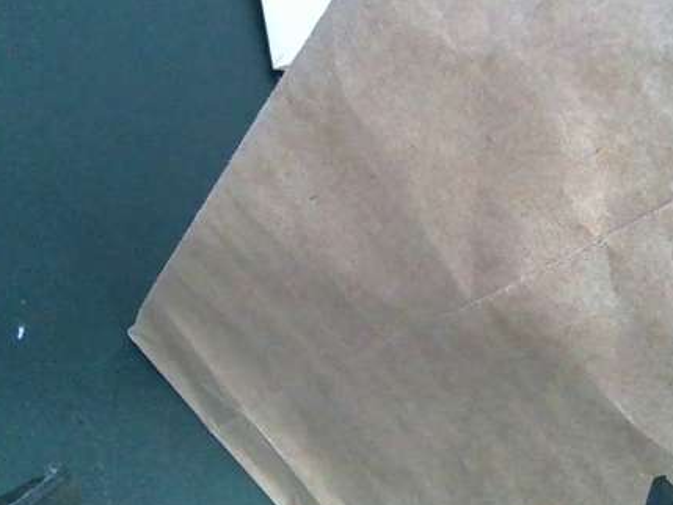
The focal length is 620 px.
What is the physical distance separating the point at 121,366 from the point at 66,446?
0.135ft

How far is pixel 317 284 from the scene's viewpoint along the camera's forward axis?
0.165 meters

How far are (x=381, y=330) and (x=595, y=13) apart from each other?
0.299ft

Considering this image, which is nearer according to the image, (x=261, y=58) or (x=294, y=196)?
(x=294, y=196)

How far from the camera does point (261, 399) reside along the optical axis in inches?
8.96

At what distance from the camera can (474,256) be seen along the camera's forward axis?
12.4 centimetres

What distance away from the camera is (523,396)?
0.441ft

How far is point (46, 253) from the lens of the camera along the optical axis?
28.8 centimetres

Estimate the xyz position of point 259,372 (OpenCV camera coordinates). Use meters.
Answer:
(-0.027, 0.043, 0.217)

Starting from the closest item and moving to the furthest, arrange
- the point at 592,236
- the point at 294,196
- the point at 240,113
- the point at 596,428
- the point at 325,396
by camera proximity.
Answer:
the point at 592,236 < the point at 596,428 < the point at 294,196 < the point at 325,396 < the point at 240,113

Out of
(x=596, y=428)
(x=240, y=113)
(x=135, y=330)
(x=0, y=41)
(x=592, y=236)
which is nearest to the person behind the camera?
(x=592, y=236)

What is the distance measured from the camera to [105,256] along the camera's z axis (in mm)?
299

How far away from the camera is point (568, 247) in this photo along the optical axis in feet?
0.356

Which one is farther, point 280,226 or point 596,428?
point 280,226

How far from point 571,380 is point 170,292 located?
0.154 meters

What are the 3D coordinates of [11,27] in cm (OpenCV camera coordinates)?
(-16.7, -11.5, 33.0)

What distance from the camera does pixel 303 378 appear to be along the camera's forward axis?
0.648 ft

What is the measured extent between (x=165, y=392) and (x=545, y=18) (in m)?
0.242

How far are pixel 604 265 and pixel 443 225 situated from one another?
0.108 ft

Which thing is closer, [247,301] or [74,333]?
[247,301]

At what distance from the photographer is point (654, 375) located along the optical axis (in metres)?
0.109

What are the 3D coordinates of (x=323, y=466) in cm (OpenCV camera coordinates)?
(-0.5, 8.0, 22.3)

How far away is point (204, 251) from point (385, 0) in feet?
0.362
